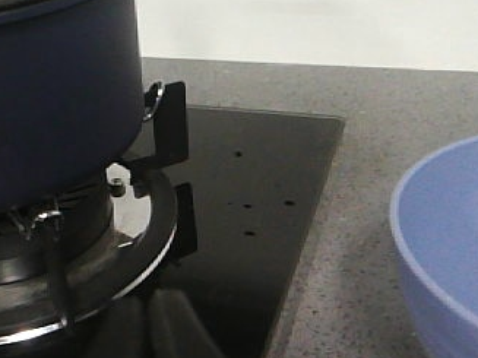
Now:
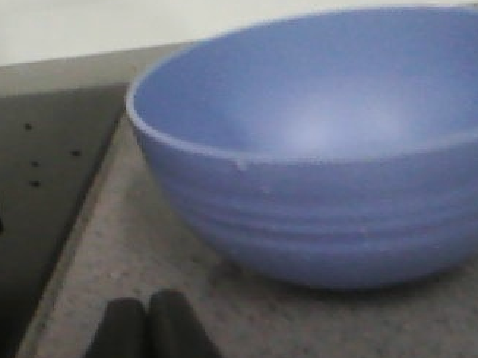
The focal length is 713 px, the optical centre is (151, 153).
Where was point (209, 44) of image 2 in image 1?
[474, 146]
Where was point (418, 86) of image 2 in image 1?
out of view
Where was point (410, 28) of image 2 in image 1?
out of view
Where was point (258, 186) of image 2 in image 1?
out of view
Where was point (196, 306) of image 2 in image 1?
out of view
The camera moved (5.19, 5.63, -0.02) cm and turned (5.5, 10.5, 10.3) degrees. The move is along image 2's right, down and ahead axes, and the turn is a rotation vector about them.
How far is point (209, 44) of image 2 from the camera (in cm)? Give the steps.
In image 1: (474, 146)
Lens distortion: small
With the camera's turn undone = (474, 146) rotated by (-5.5, -10.5, -10.3) degrees = (328, 170)
Parallax in y = 170 - 44 = 126 px
Pixels from centre = 170 - 153 = 17 px
Depth = (focal length × move down - pixels from centre × move ahead) / parallax = (713 × 5.63 - 17 × (-0.02)) / 126 = (4014.19 - (-0.34)) / 126 = 4014.53 / 126 = 31.9 cm
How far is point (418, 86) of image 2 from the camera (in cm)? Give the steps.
In image 1: out of view, so can't triangulate
Estimated depth ≈ 30.7 cm
